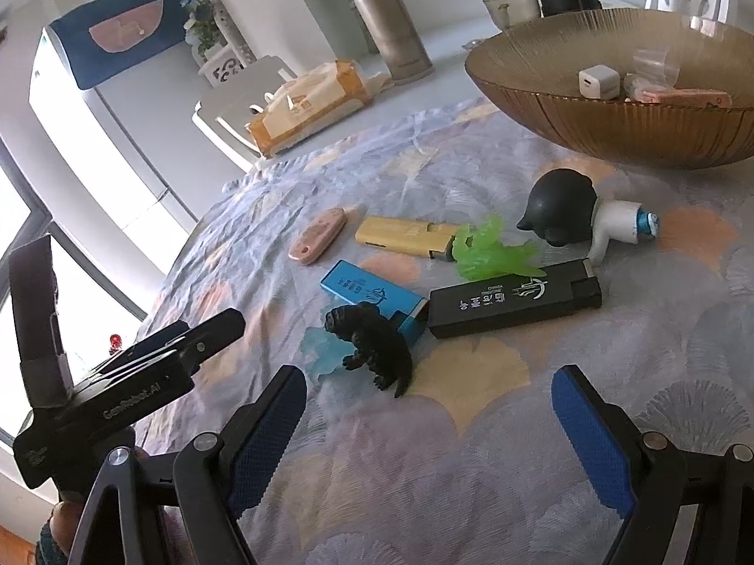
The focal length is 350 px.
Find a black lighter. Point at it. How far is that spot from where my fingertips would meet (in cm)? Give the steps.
Where the fingertips would meet: at (429, 371), depth ~ 12.9 cm
Black lighter: at (515, 298), depth ~ 15.3 cm
Forward = object depth - fingertip depth = 15.3 - 12.9 = 2.4 cm
Right of the fingertips ~ 3.9 cm
Down from the fingertips ~ -2.6 cm
Straight-line distance = sqrt(forward**2 + right**2 + down**2) = sqrt(2.4**2 + 3.9**2 + (-2.6)**2) = 5.3 cm
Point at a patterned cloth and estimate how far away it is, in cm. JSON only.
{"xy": [534, 438], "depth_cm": 12.0}
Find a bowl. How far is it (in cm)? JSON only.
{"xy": [635, 125], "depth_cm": 12.3}
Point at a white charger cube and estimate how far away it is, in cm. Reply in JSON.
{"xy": [599, 82], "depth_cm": 22.9}
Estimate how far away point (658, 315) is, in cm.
12.8
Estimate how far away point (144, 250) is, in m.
1.077
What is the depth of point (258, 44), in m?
0.758
